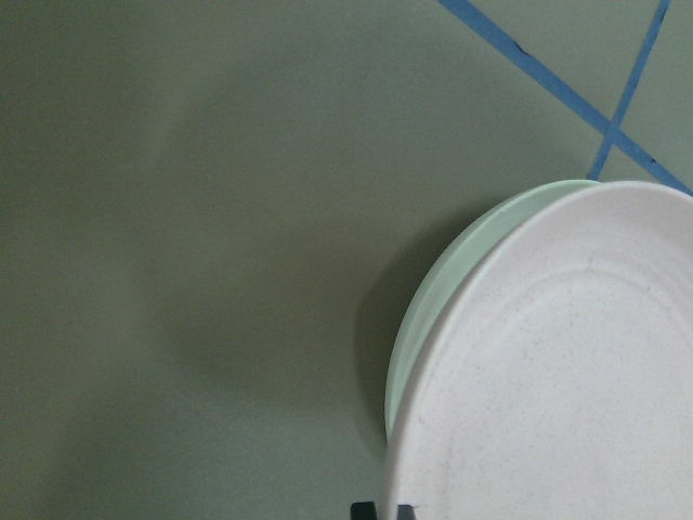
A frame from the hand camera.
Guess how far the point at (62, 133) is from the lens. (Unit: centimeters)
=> 18.9 centimeters
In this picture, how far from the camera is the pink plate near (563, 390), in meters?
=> 0.200 meters
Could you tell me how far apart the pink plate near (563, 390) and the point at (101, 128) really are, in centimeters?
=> 20.8 centimeters
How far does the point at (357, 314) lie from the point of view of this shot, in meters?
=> 0.264 meters
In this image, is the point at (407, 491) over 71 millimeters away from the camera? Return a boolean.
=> True
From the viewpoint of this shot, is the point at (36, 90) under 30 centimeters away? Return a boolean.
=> True
